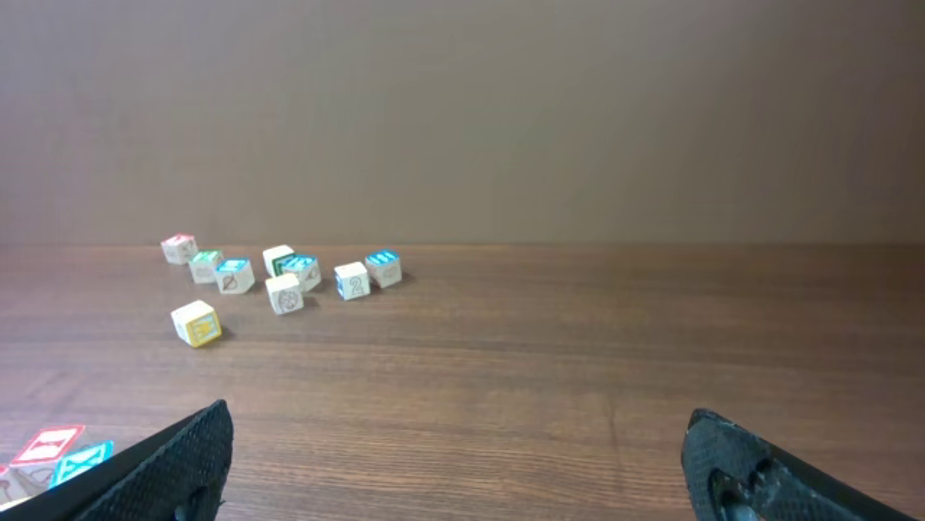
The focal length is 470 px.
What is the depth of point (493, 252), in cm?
60.9
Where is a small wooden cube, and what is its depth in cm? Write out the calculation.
Position in the image: (233, 272)
Edges: (216, 275), (253, 275)
Span in the image = 253 - 216 = 37 px
Physical span ≈ 4.1 cm
Depth = focal length * physical span / span in the image = 470 * 4.1 / 37 = 52.1 cm
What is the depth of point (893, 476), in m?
0.286
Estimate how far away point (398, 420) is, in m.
0.351
